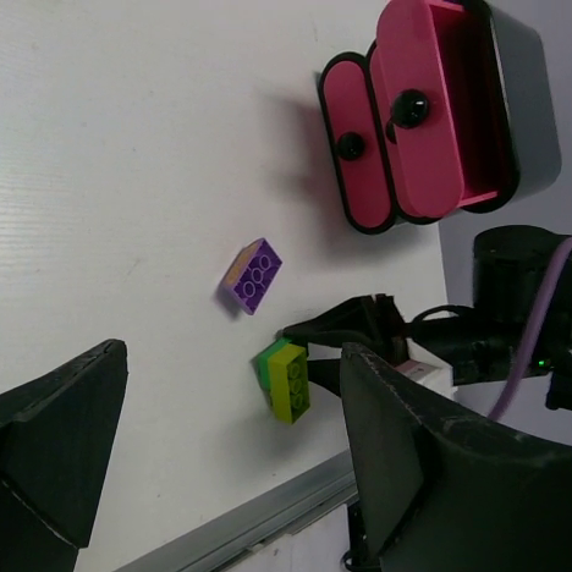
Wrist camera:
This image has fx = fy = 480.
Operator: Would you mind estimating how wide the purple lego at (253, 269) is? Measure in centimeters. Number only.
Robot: 3.8
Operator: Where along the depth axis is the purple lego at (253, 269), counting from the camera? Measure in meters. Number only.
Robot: 0.407
